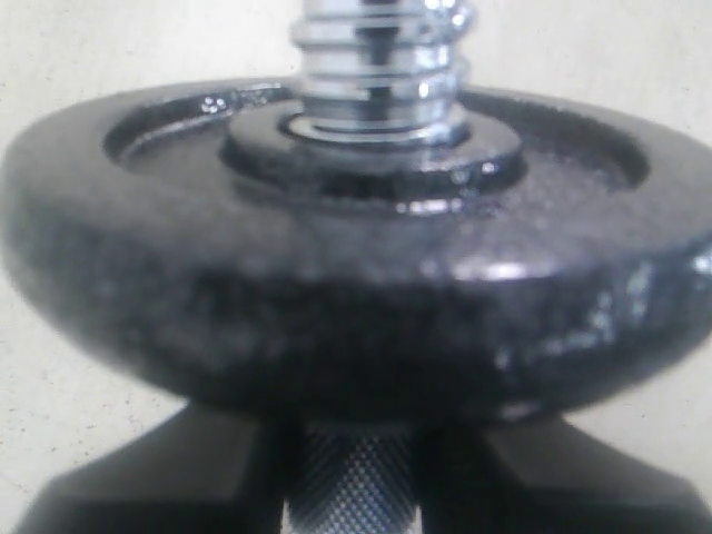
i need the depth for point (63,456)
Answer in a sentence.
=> It's about 0.180 m away.
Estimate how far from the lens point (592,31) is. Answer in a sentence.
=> It's about 0.212 m away.
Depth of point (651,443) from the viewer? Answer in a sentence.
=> The depth is 0.208 m.
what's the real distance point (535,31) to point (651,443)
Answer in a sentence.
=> My estimate is 0.161 m.
